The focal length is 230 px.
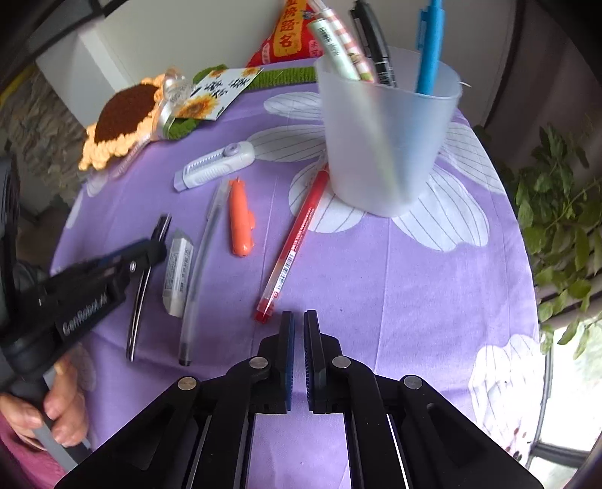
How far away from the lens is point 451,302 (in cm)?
12.0

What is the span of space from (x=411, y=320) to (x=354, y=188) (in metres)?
0.087

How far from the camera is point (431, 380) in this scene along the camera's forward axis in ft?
0.342

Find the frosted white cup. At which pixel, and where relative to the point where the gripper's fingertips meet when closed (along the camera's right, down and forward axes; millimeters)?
(387, 143), offset (40, -90, -35)

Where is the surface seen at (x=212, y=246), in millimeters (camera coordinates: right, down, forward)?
(-63, -8, 163)

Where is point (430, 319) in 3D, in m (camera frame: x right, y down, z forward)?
(0.079, 0.037, 0.119)

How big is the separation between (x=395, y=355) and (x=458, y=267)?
2.82 inches

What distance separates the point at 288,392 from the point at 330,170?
13.4cm

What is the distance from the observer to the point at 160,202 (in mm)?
194

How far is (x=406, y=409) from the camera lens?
54 millimetres

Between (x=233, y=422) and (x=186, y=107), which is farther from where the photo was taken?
(x=186, y=107)

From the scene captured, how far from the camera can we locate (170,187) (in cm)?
19.9

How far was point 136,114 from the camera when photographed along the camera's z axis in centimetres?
21.4

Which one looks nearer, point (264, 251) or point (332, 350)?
point (332, 350)

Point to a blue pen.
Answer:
(429, 45)

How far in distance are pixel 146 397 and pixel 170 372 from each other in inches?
1.48

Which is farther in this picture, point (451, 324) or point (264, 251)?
point (264, 251)

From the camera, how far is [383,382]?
0.233 feet

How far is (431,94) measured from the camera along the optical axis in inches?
3.56
